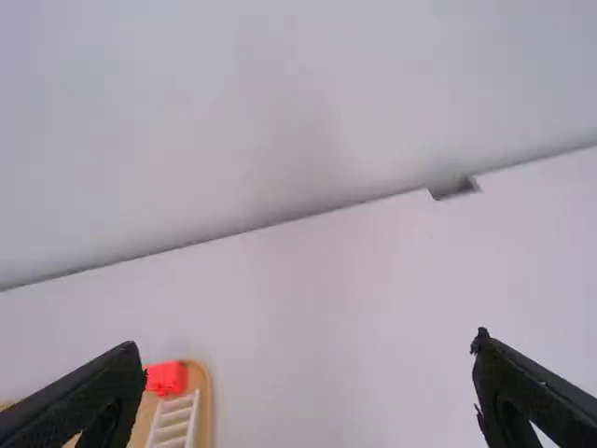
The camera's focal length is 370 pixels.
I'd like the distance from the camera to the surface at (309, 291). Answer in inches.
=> Around 17.5 in.
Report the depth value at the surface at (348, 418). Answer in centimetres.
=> The depth is 34.4 cm.
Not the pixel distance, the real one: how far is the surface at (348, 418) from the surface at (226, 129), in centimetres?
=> About 33.8 cm, straight-line.
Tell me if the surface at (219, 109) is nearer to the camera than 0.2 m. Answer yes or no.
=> No
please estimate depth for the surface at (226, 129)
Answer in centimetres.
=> I'd estimate 43.1 cm.
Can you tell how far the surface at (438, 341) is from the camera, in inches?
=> Around 14.9 in.
